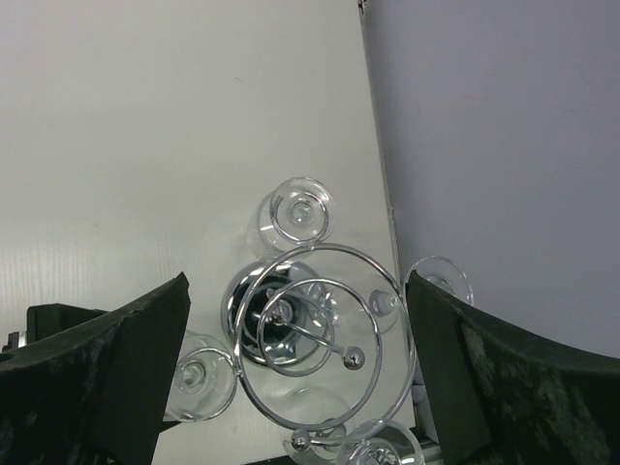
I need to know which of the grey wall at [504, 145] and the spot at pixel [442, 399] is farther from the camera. The grey wall at [504, 145].
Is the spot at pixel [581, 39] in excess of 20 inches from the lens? No.
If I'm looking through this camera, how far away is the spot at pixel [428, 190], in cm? About 53.8 centimetres.
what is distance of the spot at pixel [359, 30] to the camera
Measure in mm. About 626 millimetres.
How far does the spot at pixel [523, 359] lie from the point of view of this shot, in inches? About 2.7 inches.
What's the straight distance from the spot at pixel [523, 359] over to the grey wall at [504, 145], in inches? About 15.6 inches.
